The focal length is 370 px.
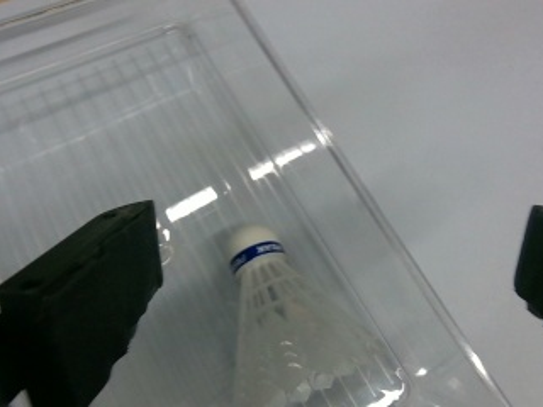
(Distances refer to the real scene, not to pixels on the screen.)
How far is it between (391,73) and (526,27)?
4.66 inches

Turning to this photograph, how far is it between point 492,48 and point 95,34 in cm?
26.0

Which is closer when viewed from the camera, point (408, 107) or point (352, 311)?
point (352, 311)

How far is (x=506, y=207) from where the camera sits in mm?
208

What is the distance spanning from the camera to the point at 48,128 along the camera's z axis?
21.0 cm

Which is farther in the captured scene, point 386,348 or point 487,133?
point 487,133

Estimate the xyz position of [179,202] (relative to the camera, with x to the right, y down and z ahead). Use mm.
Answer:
(-49, 0, 201)

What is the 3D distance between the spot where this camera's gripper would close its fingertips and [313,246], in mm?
85

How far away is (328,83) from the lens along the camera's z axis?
0.227 meters

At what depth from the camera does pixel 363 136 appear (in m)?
0.217

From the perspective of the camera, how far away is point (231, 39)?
23.2 cm

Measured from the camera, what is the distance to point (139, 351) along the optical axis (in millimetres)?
177

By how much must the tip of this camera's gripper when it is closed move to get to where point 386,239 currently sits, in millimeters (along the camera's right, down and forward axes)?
(44, 13, 87)

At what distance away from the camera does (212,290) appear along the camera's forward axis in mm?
187

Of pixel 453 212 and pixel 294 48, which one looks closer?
pixel 453 212

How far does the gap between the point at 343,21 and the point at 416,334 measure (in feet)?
0.659

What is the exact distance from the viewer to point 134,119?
0.214m

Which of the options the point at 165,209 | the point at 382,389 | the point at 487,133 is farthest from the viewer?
the point at 487,133

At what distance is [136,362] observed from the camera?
0.176 meters

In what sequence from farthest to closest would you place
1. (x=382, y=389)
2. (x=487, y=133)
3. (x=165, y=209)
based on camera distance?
(x=487, y=133) → (x=165, y=209) → (x=382, y=389)

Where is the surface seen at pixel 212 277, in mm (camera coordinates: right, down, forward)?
(-29, 37, 189)

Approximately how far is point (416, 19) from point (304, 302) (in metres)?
0.207

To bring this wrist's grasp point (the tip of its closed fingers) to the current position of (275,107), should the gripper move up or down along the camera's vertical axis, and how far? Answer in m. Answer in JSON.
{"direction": "up", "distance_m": 0.065}

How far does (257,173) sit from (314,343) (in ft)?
0.309

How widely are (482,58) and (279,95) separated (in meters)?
0.146

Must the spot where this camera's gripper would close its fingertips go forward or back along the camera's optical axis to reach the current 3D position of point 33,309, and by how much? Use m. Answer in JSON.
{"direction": "back", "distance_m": 0.054}

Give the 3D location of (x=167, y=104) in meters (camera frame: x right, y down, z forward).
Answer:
(-0.059, -0.057, 0.217)
